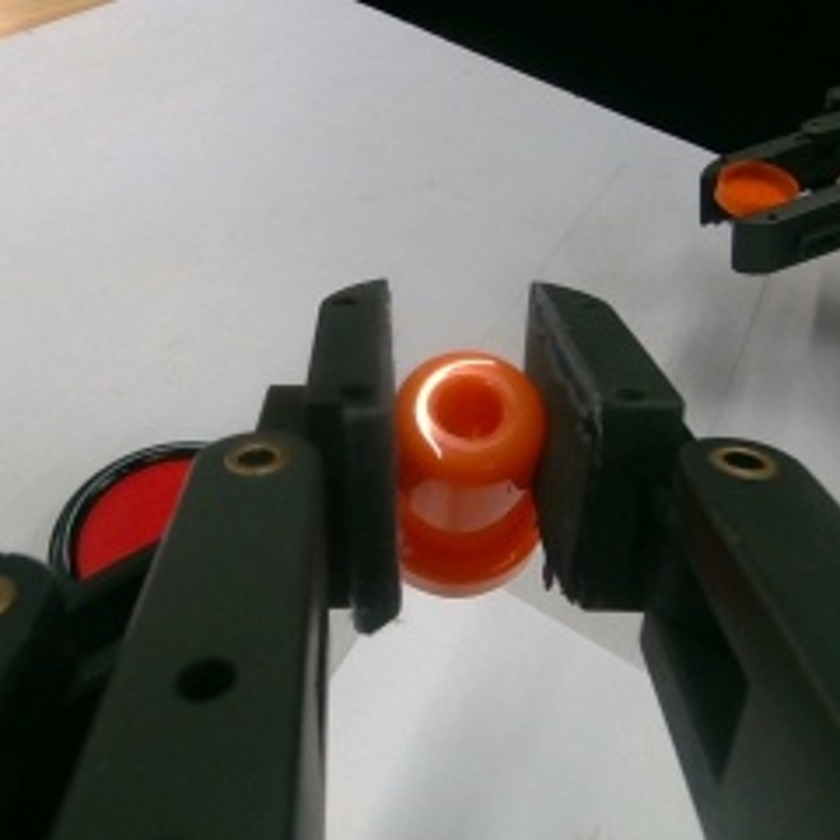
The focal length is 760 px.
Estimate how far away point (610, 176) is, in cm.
41.3
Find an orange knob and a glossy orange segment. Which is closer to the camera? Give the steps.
Orange knob: at (470, 411), depth: about 10.2 cm
Glossy orange segment: at (757, 187), depth: about 26.8 cm
Comparison: 10.2 < 26.8
Answer: orange knob
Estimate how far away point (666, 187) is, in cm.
41.8
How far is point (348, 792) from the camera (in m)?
0.174
